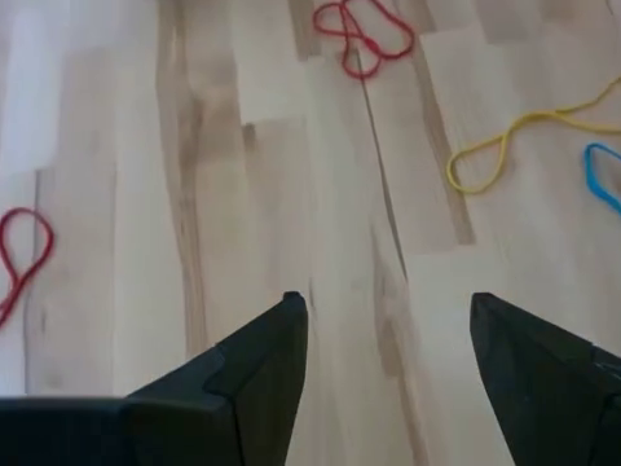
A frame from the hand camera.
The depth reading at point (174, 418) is 45 millimeters.
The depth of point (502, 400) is 85 millimeters.
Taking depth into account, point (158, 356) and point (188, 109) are 165 millimeters apart.
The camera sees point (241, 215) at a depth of 267 millimeters.
